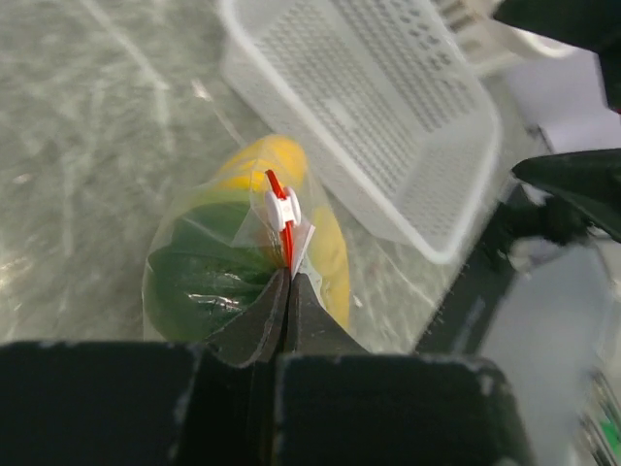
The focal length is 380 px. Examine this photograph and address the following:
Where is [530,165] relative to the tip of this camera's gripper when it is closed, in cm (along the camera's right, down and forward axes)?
(10.1, -4.8, 1.3)

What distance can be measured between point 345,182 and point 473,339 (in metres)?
0.364

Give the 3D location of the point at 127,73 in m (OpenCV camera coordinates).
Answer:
(-0.165, -0.147, 0.342)

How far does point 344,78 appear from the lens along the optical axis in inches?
19.39

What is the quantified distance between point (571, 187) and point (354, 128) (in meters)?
0.354

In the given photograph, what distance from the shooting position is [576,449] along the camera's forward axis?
2.514 feet

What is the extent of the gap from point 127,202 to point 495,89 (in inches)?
28.02

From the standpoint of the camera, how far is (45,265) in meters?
0.291

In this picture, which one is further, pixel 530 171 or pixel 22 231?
pixel 22 231

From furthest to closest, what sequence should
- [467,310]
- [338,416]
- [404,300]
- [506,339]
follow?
[506,339] > [467,310] > [404,300] > [338,416]

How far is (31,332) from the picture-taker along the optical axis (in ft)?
0.924

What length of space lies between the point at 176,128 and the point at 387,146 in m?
0.289

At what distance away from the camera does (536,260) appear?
0.724 metres

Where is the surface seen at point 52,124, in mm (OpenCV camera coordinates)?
(-207, -90, 304)

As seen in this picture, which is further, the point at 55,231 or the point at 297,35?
the point at 297,35

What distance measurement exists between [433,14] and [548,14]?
32.7 centimetres

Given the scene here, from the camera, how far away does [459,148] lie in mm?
532

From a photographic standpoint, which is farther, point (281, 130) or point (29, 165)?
point (281, 130)

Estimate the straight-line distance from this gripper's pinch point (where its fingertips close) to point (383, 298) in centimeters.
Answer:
37.1

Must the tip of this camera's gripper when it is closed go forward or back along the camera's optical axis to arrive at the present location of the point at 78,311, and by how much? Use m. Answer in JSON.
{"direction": "forward", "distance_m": 0.151}

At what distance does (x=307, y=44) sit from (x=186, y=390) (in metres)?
0.495

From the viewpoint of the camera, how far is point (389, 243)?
0.516m

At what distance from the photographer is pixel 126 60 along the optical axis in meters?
0.343

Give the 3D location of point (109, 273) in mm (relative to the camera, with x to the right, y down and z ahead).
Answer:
(-168, 32, 316)

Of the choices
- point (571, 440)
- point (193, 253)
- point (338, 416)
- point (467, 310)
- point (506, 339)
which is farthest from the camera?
point (571, 440)

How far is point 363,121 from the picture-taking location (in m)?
0.505

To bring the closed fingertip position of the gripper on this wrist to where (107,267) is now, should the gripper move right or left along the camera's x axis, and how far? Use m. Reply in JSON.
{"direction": "left", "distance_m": 0.163}
